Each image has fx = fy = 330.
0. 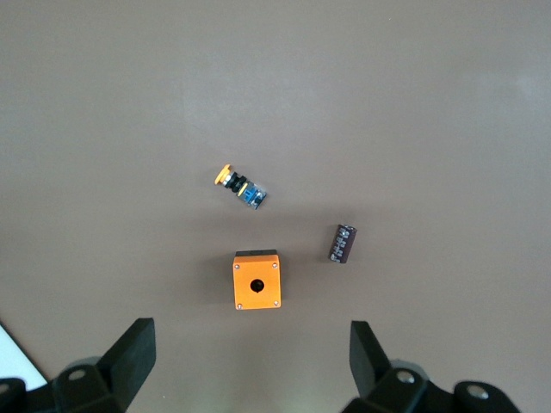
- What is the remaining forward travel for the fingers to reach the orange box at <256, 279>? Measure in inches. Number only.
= 14.0
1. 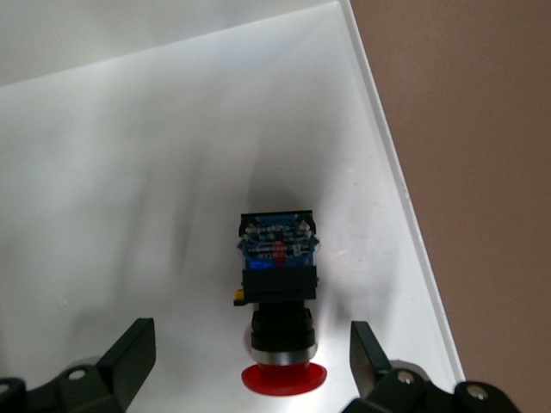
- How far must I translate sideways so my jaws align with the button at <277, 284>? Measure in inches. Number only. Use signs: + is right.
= 0.4
